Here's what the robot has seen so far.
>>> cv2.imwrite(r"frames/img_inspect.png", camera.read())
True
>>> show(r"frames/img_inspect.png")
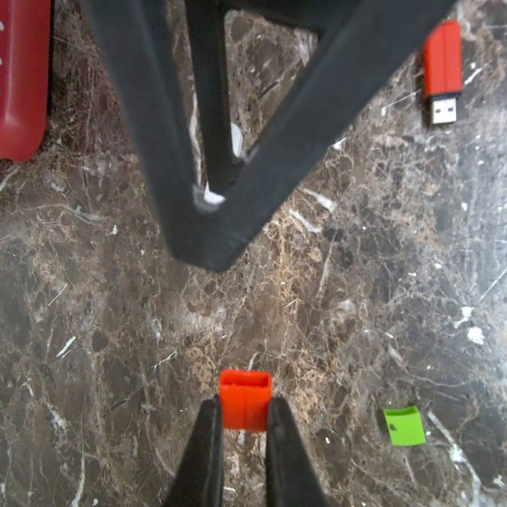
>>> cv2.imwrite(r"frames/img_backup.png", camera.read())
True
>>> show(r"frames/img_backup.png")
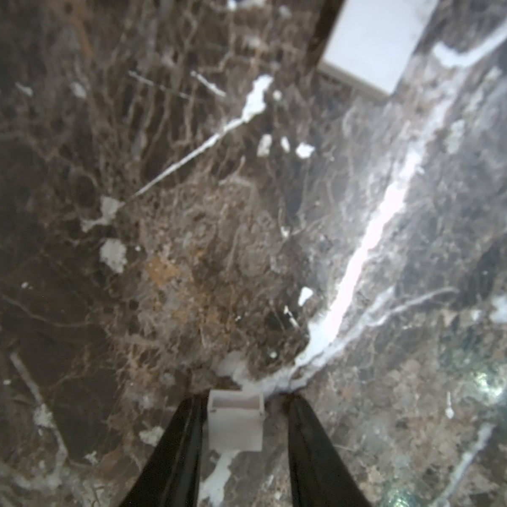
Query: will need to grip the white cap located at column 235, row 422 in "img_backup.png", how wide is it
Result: around 1.9 cm
